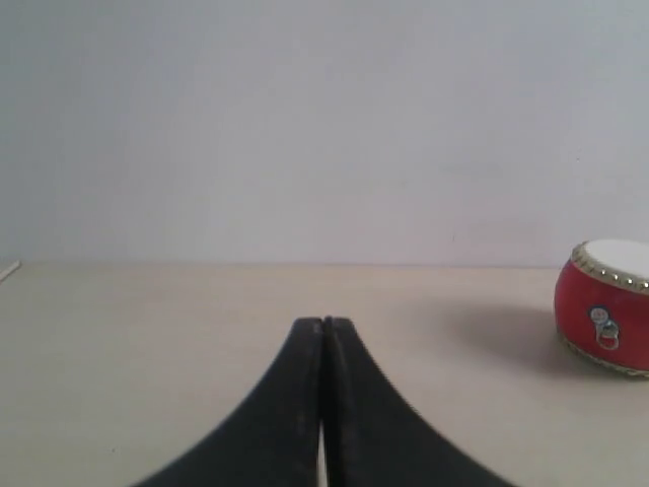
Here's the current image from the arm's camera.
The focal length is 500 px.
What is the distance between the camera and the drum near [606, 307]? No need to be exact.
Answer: About 48 cm.
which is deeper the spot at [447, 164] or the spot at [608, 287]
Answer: The spot at [447, 164].
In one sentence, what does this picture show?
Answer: A red drum with a pale top and a metal ring on its side sits at the right of a light-coloured surface in front of a plain pale wall, with dark gripper fingers at the bottom.
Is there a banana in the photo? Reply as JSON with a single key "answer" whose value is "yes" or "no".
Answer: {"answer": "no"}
